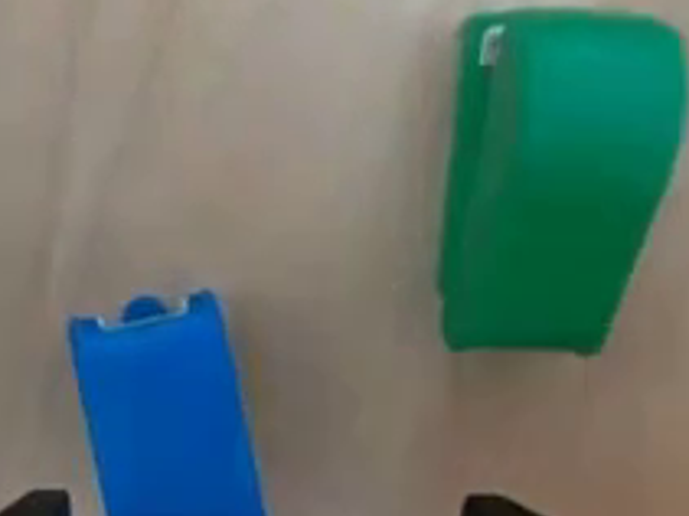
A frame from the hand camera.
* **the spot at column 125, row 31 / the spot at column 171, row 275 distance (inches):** 1
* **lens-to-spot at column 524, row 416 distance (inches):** 5
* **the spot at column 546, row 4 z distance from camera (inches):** 5
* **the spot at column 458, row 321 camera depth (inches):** 5
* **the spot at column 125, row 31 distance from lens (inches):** 5
